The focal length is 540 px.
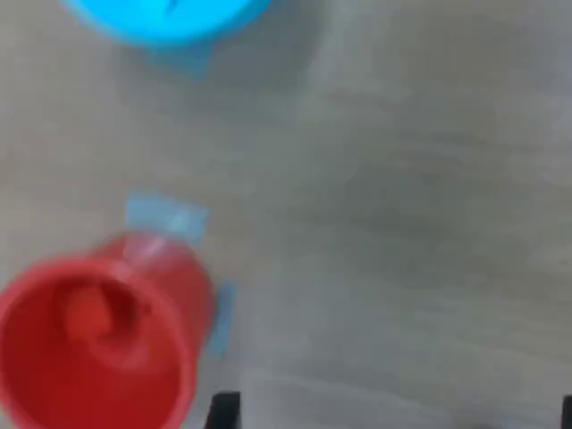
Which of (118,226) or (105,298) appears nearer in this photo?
(105,298)

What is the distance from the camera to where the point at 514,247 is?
28.3 centimetres

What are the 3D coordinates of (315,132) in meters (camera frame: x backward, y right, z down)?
(-0.279, 0.015, -0.043)

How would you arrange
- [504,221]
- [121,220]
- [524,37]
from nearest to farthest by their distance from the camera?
1. [524,37]
2. [504,221]
3. [121,220]

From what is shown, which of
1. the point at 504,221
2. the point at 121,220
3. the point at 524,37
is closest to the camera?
the point at 524,37

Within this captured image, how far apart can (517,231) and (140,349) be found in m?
0.21

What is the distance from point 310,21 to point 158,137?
0.10m

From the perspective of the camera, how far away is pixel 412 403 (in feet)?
1.01

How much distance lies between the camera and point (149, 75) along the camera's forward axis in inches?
11.05

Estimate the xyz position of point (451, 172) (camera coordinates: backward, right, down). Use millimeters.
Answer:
(-277, 84, -22)

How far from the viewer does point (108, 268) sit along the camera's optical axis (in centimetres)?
22.7

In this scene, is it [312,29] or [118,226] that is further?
[118,226]

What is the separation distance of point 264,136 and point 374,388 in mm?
154

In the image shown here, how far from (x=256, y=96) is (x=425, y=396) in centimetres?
18.9

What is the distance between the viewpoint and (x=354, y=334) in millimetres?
303

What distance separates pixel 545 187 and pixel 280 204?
0.437 feet

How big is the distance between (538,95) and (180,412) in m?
0.22

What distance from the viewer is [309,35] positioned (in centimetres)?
26.7

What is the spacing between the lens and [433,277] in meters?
0.29

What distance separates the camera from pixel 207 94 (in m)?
0.28

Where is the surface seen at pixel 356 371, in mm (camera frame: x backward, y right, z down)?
(-308, 40, 87)

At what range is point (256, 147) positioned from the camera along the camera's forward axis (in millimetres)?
284
